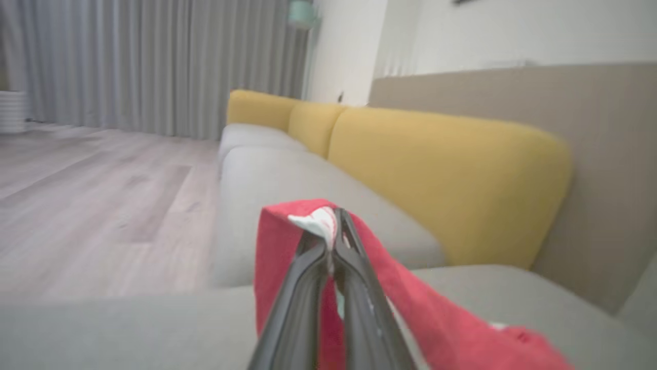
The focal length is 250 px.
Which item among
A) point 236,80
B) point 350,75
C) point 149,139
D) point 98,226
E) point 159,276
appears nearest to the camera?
point 159,276

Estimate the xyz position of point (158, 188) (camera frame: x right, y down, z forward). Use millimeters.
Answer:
(-1048, -49, 1520)

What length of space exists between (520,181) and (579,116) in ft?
1.074

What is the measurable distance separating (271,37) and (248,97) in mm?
1236

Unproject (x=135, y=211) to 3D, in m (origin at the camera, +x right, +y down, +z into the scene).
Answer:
(-0.955, 0.075, 1.211)

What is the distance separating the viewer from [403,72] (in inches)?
72.67

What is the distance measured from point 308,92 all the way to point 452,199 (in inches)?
113.12

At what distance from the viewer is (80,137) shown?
228.5cm

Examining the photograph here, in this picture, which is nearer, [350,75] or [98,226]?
[98,226]

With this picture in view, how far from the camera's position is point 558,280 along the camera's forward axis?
72.9 cm

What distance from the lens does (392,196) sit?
984mm

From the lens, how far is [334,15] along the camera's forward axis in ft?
8.184

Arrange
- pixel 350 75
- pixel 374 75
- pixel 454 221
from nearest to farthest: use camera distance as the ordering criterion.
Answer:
1. pixel 454 221
2. pixel 374 75
3. pixel 350 75

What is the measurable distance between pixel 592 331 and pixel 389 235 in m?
0.388

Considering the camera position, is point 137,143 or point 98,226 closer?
point 98,226

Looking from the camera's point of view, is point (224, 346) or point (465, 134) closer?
point (224, 346)

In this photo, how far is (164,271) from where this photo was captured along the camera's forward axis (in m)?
0.865

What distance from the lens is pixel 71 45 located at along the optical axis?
8.147 feet

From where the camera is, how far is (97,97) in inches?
107.11

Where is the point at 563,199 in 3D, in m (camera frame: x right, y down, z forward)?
(0.693, 0.008, 0.717)

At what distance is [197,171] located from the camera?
6.423ft

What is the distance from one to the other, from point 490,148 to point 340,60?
205.7cm

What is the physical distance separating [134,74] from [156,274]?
3.031 meters
